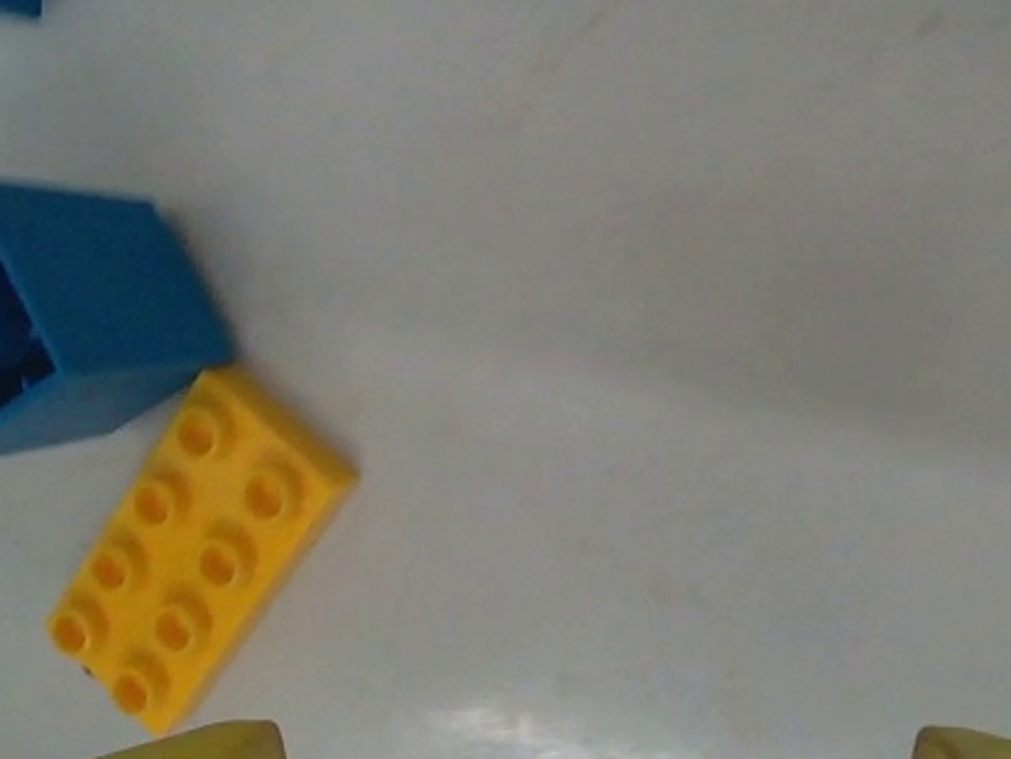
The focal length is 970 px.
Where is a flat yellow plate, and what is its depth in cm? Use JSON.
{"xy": [199, 547], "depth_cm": 16.8}
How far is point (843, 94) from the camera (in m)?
0.14
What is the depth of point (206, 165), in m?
0.17
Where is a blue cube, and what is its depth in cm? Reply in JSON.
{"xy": [23, 319], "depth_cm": 14.1}
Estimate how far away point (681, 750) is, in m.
0.16
